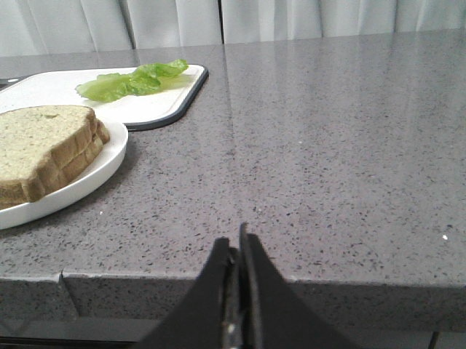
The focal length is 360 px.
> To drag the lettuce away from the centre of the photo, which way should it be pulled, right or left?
left
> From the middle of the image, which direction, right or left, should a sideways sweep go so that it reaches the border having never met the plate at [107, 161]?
right
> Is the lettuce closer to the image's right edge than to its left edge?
no
